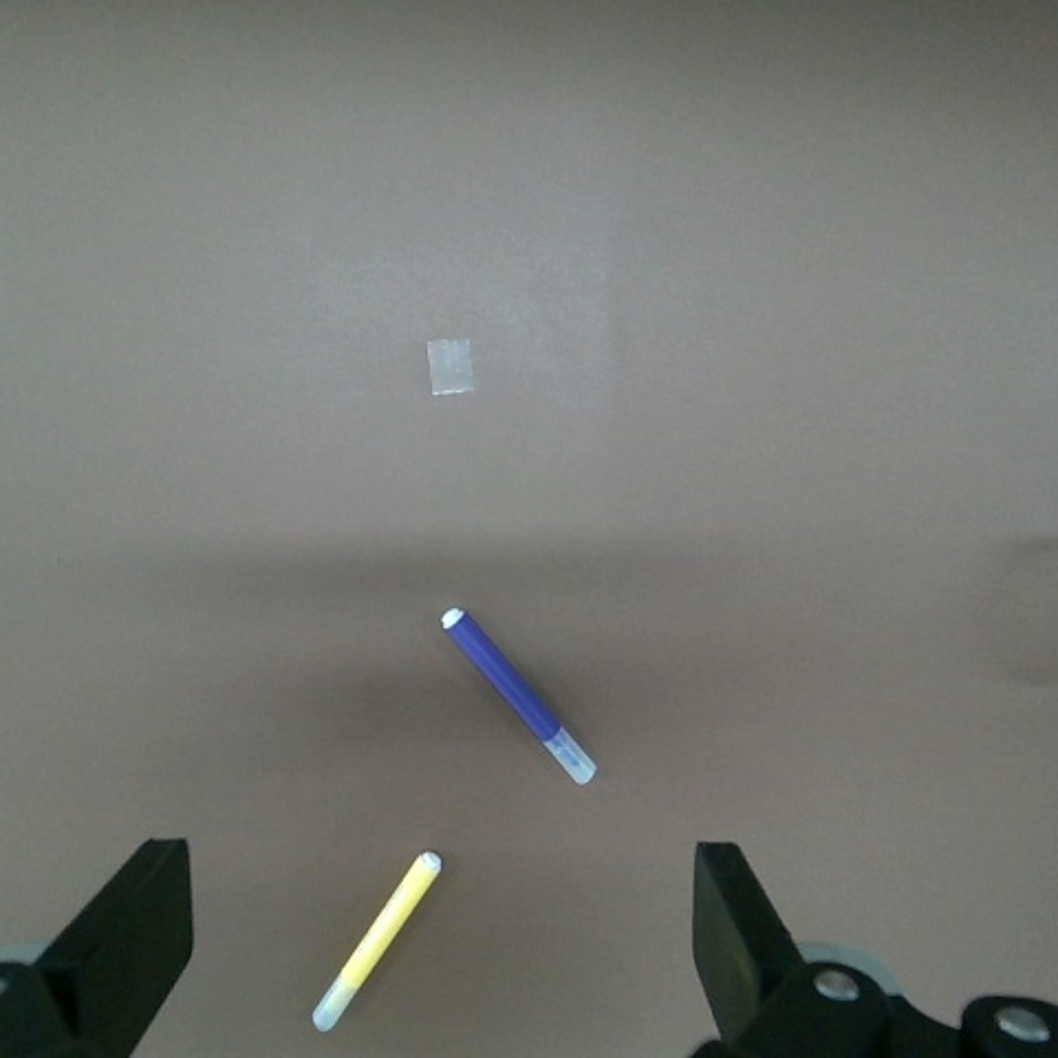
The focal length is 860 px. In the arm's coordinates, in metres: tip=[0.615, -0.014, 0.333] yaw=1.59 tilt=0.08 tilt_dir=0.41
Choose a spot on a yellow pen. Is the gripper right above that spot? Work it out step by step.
Yellow pen: pixel (426, 869)
Where the gripper would land: (461, 549)
Error right in the picture ≈ -0.027 m
Error up in the picture ≈ -0.195 m
Picture right, in the arm's axes = (cos(yaw), sin(yaw)) = (cos(1.59), sin(1.59)) = (-0.019, 1.000)
Picture up, in the arm's axes = (-sin(yaw), cos(yaw)) = (-1.000, -0.019)
Move = error right * picture right + error up * picture up = -0.027 * (-0.019, 1.000) + (-0.195) * (-1.000, -0.019) = (0.196, -0.023) m
Goal = tip + move = (0.615, -0.014) + (0.196, -0.023) = (0.811, -0.037) m
Length of the move = sqrt(0.196^2 + (-0.023)^2) = 0.197 m
Lined up (within 0.02 m)? 0.197 >= 0.02, so no
